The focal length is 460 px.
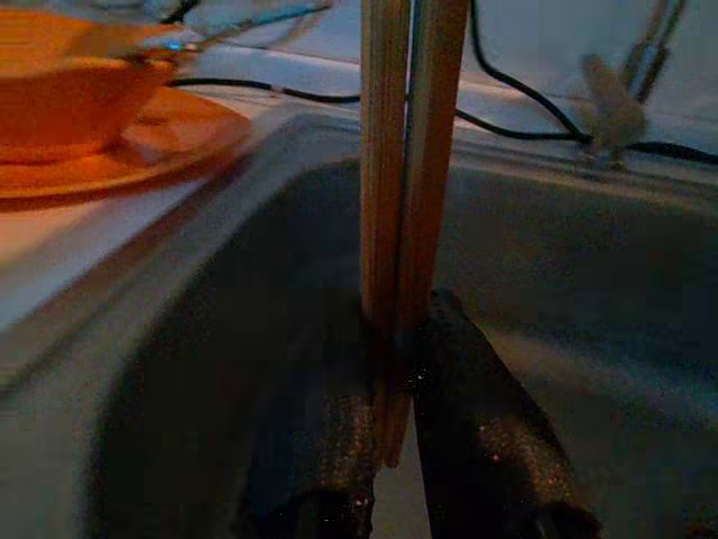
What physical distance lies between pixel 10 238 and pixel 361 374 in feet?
0.62

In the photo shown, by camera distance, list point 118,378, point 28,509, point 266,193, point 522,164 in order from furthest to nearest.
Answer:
point 522,164 > point 266,193 > point 118,378 > point 28,509

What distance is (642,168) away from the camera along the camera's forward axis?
14.14 inches

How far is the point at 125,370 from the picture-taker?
0.14m

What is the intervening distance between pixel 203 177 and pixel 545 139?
11.47 inches

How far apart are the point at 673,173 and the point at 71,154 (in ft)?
1.41

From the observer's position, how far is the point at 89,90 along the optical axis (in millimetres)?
206

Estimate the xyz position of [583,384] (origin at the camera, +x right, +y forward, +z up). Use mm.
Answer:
(195, 380, -103)

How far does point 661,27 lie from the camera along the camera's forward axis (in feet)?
1.01

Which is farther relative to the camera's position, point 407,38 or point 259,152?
point 259,152

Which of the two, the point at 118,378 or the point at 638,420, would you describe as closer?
the point at 118,378

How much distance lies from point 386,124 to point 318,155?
0.25 m

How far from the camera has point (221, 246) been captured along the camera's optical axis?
20.7 centimetres

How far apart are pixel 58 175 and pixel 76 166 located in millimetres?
13

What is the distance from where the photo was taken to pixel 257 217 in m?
0.24

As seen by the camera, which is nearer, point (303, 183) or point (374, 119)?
point (374, 119)

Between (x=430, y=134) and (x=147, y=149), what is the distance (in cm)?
24.1

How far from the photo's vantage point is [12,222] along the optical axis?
197 mm

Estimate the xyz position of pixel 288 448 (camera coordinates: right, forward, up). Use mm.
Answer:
(-9, 60, -25)

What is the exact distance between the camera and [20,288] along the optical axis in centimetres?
16.0

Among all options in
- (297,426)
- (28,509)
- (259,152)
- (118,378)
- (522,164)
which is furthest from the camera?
(522,164)

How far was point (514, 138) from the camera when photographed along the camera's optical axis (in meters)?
0.39

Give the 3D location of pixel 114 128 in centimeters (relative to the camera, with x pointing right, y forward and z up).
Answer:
(-13.5, 24.8, 7.6)
